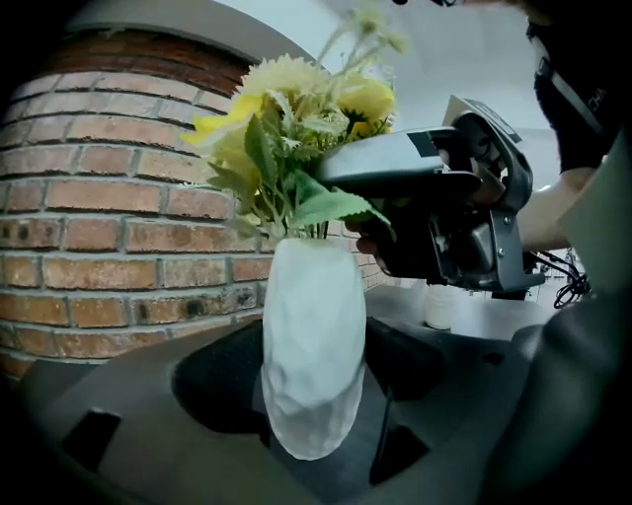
Locate a white faceted vase with one point. It may not be in the frame, in which case answer 'absent'.
Answer: 310,345
For this image, determine the depth of pixel 332,235. Use cm.
Answer: 49
How far is pixel 213,218 from where the picture was taken? Use cm.
Answer: 24
